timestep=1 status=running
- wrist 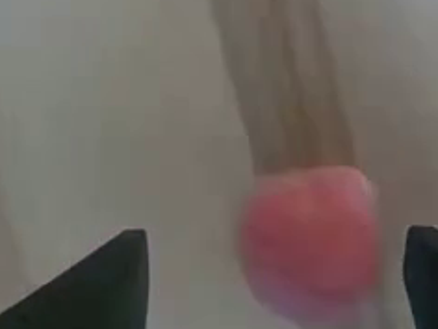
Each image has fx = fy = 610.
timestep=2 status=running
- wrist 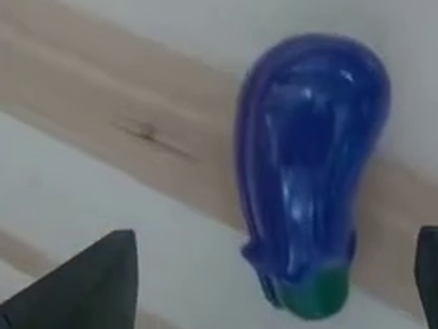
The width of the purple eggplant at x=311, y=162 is thirty millimetres.
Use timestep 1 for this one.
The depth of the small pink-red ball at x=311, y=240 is one hundred twenty-one millimetres.
